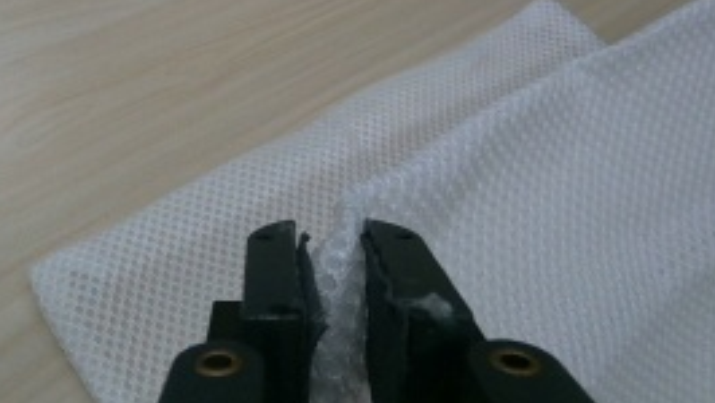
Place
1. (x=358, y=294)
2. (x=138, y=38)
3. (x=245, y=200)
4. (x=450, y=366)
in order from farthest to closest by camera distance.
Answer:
1. (x=138, y=38)
2. (x=245, y=200)
3. (x=358, y=294)
4. (x=450, y=366)

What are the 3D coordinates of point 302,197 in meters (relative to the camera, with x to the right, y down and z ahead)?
(-0.024, -0.002, 0.242)

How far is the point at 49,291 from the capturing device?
19.7 centimetres

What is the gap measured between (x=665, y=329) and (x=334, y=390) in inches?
6.00

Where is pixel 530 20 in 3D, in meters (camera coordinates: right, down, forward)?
(0.094, -0.100, 0.341)

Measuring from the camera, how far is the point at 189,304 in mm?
206

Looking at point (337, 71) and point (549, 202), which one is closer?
point (549, 202)

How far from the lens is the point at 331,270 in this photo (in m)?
0.100

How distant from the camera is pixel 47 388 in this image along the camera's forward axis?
0.179 m

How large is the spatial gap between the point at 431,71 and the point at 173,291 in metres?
0.171

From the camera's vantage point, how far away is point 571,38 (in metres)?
0.335

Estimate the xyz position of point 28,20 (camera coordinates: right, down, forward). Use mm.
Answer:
(-166, -92, 279)

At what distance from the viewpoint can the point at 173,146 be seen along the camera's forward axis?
248 mm

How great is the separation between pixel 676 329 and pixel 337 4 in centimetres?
22.6

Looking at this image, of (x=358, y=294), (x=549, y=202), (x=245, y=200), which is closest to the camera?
(x=358, y=294)

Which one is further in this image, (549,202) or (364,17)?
(364,17)

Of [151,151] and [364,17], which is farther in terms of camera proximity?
[364,17]

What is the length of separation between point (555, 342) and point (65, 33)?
0.259 meters

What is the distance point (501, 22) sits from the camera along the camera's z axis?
33.9 cm

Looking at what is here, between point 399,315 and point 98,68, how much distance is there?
242 millimetres

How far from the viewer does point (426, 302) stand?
0.260 ft

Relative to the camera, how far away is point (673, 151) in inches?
8.10

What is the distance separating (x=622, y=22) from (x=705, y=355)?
219 millimetres
